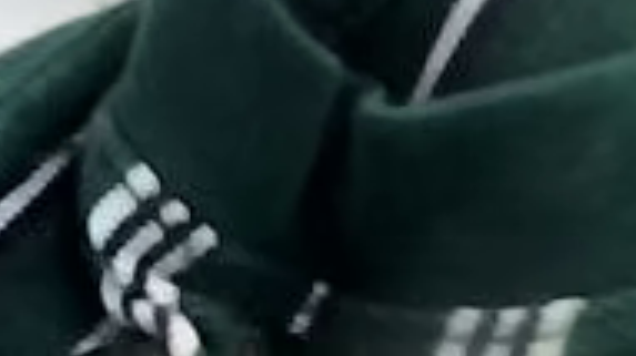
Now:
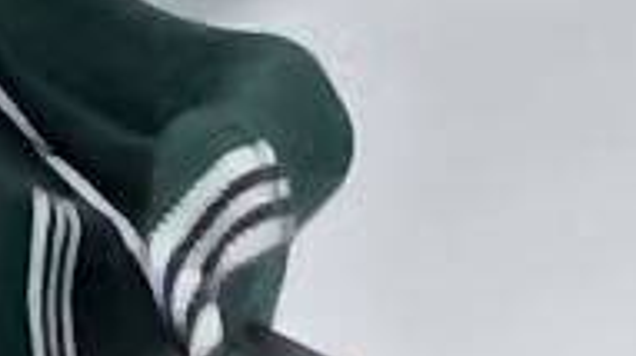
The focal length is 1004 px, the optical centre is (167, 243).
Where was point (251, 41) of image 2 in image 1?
moved
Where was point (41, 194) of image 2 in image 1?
moved
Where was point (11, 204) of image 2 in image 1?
moved
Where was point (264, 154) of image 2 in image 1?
moved
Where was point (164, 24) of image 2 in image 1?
moved
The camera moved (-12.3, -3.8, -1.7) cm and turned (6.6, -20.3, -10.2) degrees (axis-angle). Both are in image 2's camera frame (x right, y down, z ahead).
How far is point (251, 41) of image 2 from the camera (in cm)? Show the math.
Same point in image 1: it moved, so can't triangulate
Depth by eye ~ 11.1 cm
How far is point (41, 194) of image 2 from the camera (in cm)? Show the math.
Same point in image 1: it moved, so can't triangulate
Depth by eye ~ 10.3 cm
